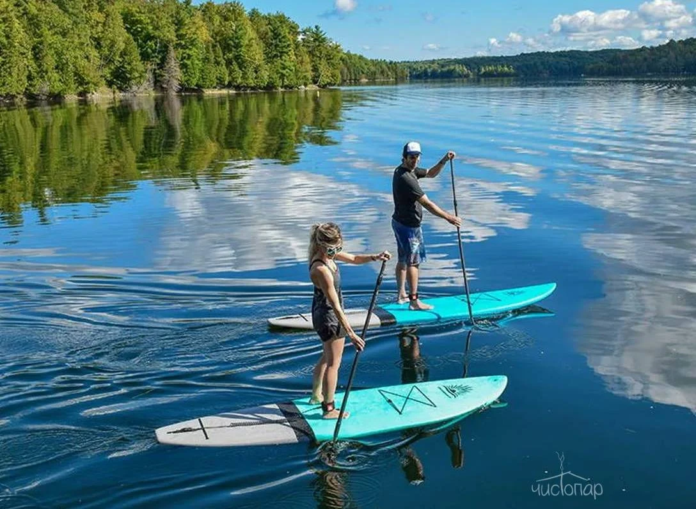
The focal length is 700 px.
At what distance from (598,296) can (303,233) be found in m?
8.04

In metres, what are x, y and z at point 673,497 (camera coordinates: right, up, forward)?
(3.20, -2.39, 6.91)

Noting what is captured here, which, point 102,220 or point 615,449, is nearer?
point 615,449

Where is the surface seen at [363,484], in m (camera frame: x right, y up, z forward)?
(0.16, -2.31, 7.07)

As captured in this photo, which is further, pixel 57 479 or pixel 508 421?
pixel 508 421

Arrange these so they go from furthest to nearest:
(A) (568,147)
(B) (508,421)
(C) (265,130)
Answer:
(C) (265,130)
(A) (568,147)
(B) (508,421)

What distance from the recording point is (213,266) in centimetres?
1499

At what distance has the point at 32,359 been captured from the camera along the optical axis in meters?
9.76

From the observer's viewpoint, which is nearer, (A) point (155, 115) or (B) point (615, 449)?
(B) point (615, 449)

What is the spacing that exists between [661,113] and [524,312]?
5047 cm

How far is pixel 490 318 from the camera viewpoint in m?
12.0

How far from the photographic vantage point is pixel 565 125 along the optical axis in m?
48.4

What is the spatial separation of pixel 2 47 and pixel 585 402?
279ft

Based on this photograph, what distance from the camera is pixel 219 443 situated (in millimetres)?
7555

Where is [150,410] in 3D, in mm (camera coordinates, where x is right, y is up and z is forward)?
(-2372, -1872, 8461)

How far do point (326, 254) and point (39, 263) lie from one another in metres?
9.96

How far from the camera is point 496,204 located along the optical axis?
22.2m

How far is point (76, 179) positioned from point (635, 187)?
2085 cm

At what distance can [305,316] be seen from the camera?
11508 millimetres

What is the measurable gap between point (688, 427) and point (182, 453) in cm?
581

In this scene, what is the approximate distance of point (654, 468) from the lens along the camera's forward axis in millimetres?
7406

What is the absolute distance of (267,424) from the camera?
7.86 meters

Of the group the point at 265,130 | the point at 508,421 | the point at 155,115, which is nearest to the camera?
the point at 508,421
